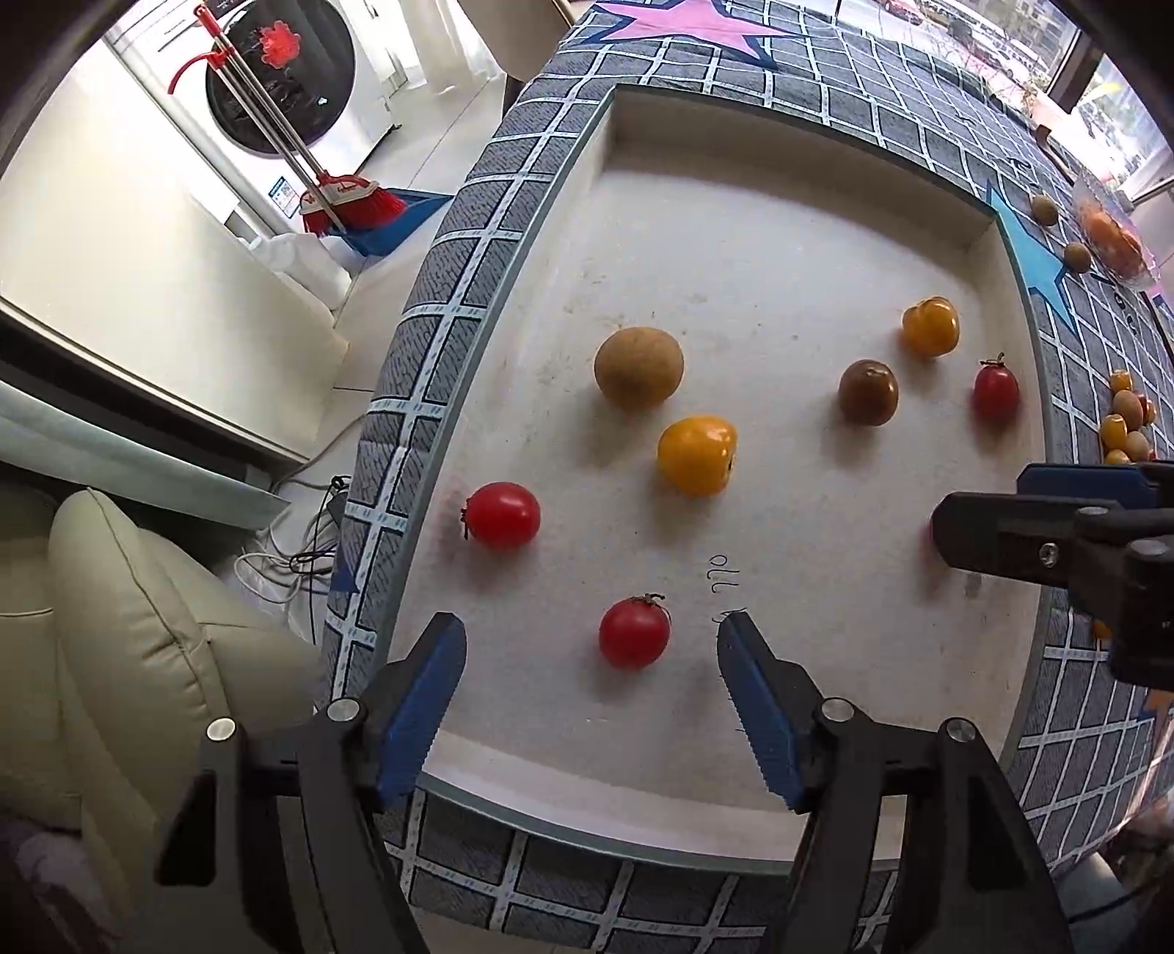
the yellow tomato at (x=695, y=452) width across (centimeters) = 2.3
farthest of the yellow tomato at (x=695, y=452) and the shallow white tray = shallow white tray
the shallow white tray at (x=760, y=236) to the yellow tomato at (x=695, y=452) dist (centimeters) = 11.6
